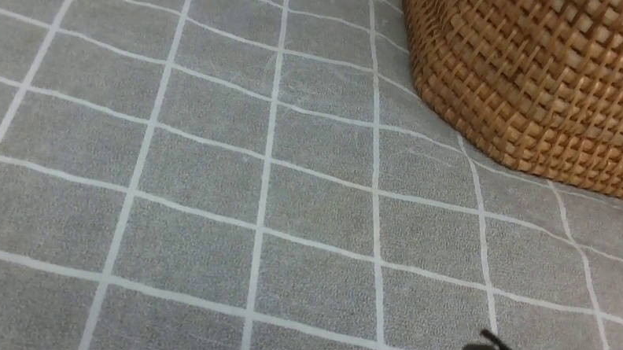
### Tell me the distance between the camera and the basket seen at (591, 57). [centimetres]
31.6 cm.

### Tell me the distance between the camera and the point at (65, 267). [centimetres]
22.5 cm.

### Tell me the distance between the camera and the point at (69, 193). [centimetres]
24.7 cm.

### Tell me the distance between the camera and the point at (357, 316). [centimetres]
25.6 cm.

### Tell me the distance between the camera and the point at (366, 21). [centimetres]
41.9 cm.

